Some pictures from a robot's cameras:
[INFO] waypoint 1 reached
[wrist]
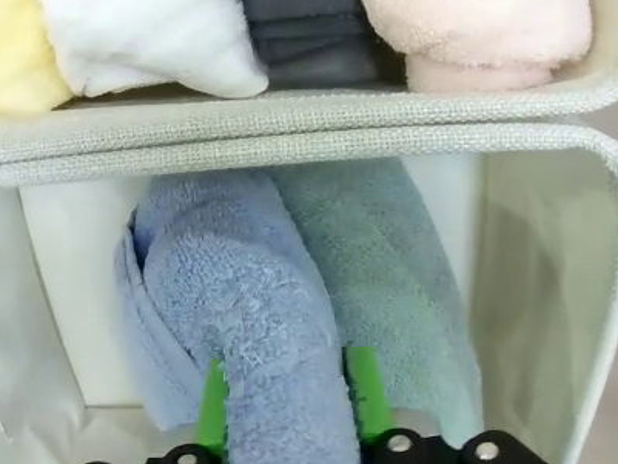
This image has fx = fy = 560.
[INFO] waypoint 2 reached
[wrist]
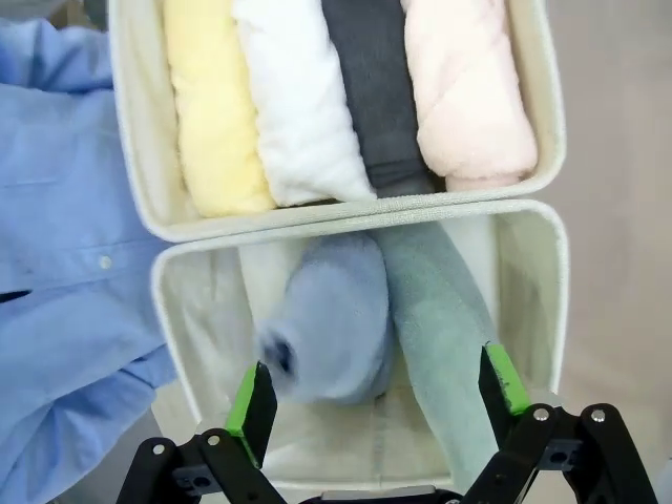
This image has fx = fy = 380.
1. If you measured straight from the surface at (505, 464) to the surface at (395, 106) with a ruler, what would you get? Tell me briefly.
roughly 24.0 centimetres
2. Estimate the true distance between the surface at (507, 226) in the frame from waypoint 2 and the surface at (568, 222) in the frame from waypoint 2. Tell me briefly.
It's about 9.0 centimetres.
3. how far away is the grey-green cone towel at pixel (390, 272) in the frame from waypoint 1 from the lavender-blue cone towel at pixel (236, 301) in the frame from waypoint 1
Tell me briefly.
About 9.6 centimetres, straight-line.
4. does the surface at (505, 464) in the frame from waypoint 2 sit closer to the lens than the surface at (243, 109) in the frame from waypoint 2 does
yes
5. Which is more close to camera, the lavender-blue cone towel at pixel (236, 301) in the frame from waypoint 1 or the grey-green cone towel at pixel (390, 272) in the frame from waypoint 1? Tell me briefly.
The lavender-blue cone towel, by the look of it.
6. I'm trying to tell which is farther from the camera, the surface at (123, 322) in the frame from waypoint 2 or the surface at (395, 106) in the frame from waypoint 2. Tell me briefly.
The surface at (123, 322) in the frame from waypoint 2 is farther.
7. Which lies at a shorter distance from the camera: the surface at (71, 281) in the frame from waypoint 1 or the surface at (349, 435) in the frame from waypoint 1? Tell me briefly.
Looks like the surface at (349, 435) in the frame from waypoint 1.
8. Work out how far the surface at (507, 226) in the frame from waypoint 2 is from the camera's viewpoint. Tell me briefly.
It's roughly 30.4 centimetres from the lens.
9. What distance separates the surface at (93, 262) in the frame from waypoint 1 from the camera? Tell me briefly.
Depth: 30.5 centimetres.
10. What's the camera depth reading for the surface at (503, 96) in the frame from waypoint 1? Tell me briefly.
Looks like 14.9 centimetres.
